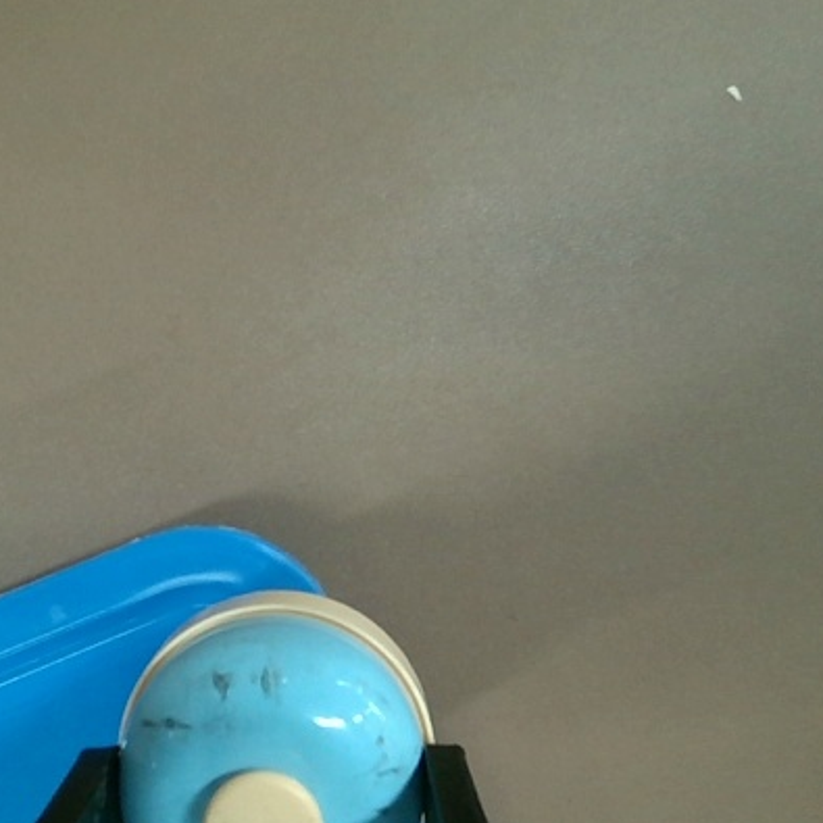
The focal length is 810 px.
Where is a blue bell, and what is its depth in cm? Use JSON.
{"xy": [269, 790], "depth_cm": 12.9}
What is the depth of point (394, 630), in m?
0.236
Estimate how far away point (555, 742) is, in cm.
24.3
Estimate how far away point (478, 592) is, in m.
0.238
